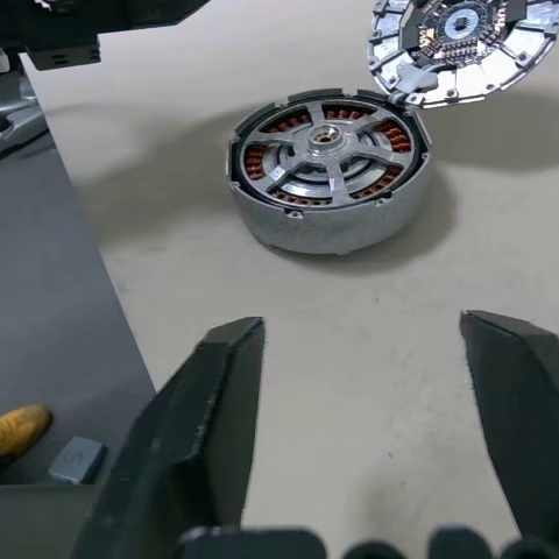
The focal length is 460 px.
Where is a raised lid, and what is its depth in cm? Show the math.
Pixel: (466, 41)
Opposite edges: (367, 54), (546, 54)
Apparent size = 546 - 367 = 179 px
Actual size ~ 7.7 cm
Distance = focal length * actual size / apparent size = 460 * 7.7 / 179 = 19.8 cm
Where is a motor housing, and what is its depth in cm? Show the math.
Pixel: (330, 169)
Opposite edges: (226, 171), (431, 171)
Apparent size = 431 - 226 = 205 px
Actual size ~ 8.6 cm
Distance = focal length * actual size / apparent size = 460 * 8.6 / 205 = 19.3 cm
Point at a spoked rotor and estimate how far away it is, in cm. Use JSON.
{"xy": [327, 142], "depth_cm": 19.6}
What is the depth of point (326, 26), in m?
0.335
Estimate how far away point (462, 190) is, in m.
0.211
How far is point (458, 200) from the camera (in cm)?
20.7
